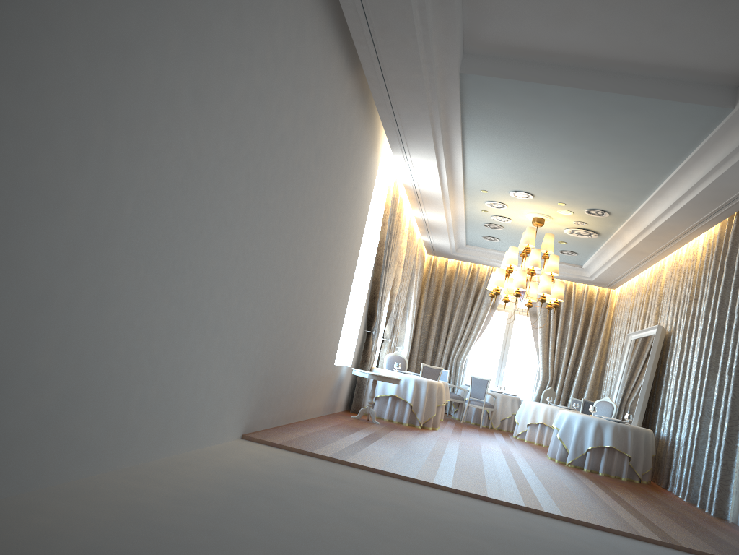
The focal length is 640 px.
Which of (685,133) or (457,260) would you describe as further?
(457,260)

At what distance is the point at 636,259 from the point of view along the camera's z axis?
12921 millimetres

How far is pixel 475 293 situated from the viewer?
17.2 m

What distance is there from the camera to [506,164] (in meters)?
9.85

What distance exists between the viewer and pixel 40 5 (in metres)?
2.66

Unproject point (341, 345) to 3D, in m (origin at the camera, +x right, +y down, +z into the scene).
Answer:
(-0.48, 1.16, 11.01)

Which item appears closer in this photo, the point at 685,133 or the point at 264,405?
the point at 264,405

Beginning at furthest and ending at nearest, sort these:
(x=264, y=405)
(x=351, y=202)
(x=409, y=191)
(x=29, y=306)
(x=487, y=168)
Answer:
(x=409, y=191), (x=487, y=168), (x=351, y=202), (x=264, y=405), (x=29, y=306)

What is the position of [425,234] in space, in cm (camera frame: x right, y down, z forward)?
(131, -100, 1496)

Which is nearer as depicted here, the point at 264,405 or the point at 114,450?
the point at 114,450

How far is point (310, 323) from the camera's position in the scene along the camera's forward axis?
7822 millimetres

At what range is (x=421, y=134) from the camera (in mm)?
8673

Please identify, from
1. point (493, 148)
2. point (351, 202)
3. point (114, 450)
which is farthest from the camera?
point (493, 148)

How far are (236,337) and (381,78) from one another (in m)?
3.48

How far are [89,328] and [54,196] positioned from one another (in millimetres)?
796

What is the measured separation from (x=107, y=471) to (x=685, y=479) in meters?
8.16

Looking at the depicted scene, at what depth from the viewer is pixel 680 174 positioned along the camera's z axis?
8.61 meters

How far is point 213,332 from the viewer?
5.04 meters

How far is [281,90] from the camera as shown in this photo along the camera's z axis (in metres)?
5.44

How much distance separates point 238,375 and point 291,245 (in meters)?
1.48

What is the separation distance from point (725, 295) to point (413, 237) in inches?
262

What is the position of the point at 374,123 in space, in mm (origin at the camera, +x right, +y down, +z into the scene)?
(67, -2181, 9101)

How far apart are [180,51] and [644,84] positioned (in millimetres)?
5185
